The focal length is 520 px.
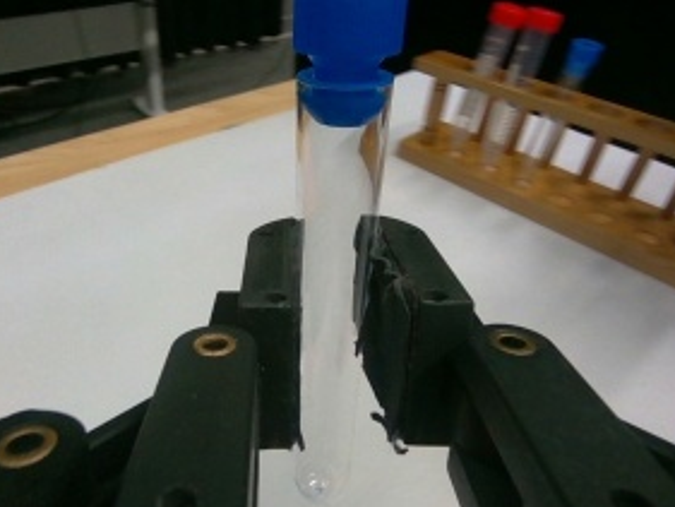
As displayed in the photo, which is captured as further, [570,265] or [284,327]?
[570,265]

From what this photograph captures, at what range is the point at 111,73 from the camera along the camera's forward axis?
6.887 ft

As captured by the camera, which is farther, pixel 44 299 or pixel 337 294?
pixel 44 299

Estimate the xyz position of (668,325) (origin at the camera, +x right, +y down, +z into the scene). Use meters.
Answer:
(0.194, 0.042, 0.327)

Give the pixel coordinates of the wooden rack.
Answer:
(604, 183)

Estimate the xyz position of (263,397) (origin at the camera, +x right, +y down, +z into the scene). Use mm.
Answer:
(-12, 23, 82)

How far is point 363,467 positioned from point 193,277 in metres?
0.15

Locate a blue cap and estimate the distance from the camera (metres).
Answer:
[349,25], 0.060 metres

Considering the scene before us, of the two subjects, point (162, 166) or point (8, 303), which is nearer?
point (8, 303)

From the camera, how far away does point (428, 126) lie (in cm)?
43.8

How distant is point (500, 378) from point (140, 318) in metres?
0.25

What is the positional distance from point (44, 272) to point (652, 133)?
375 mm

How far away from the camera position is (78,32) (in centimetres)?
151.7

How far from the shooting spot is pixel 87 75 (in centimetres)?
204.4

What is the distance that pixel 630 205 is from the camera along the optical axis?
40.3 centimetres

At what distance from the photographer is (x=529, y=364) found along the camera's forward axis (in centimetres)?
7.0

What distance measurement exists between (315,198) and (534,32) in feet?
1.14

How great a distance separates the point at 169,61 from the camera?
2.27 metres

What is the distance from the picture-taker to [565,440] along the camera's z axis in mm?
57
